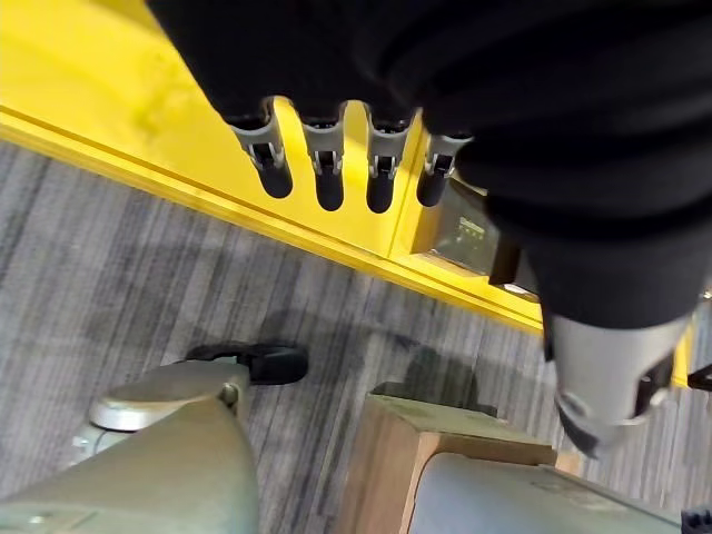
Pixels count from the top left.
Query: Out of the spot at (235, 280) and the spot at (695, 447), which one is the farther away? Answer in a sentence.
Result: The spot at (695, 447) is the more distant one.
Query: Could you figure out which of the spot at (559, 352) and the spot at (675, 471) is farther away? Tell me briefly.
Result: The spot at (675, 471), by depth.
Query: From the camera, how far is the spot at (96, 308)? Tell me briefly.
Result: About 49.2 cm from the camera.
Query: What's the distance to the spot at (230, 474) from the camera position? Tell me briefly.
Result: 21.7 cm.
